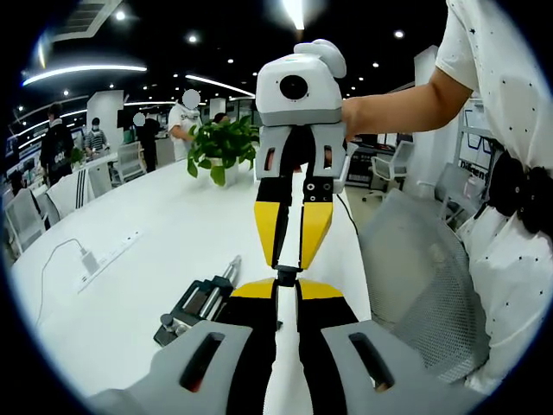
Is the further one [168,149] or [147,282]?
[168,149]

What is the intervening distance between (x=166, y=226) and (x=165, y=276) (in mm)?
206

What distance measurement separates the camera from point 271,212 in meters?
0.13

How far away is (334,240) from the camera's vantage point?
1.462 feet

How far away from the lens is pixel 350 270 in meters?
0.35

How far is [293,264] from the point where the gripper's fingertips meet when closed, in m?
0.26

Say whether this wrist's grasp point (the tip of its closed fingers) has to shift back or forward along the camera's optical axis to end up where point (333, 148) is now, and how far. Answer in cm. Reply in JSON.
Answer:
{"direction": "forward", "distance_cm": 2.8}

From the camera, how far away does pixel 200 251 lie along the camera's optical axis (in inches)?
15.07

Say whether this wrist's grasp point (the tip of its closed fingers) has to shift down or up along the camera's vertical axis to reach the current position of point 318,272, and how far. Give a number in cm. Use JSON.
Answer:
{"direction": "down", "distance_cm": 8.4}

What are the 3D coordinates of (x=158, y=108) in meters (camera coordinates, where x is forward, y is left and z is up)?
(4.439, 4.111, 3.095)

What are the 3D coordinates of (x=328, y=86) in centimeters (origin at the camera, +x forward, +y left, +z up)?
(12.2, -3.7, 9.1)

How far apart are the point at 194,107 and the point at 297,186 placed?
4.436 feet

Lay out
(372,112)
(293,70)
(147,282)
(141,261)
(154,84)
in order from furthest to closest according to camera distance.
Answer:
1. (154,84)
2. (141,261)
3. (147,282)
4. (372,112)
5. (293,70)

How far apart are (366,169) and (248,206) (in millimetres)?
2649

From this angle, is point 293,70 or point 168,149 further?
point 168,149

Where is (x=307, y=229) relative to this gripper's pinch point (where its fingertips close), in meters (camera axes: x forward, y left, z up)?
(0.006, -0.013, 0.040)

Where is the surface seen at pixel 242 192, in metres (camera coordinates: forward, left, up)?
(0.718, 0.160, 0.038)

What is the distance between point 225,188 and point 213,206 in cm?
17.6

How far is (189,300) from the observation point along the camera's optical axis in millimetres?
232

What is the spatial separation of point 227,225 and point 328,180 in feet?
1.36

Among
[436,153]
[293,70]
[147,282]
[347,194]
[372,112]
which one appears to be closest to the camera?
[293,70]

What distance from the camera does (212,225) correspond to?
487 millimetres

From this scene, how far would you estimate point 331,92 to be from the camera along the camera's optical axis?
0.412ft

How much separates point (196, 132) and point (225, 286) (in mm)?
651

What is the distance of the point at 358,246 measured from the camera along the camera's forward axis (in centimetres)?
42.2

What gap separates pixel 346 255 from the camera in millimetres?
392

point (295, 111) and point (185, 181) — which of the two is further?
point (185, 181)
